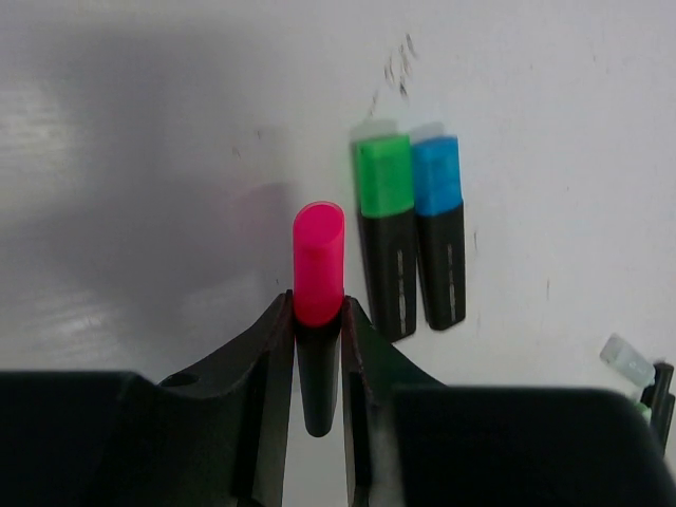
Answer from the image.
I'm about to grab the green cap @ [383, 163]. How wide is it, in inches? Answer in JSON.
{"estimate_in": 1.0}

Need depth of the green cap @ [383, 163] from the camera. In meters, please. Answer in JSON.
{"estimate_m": 0.179}

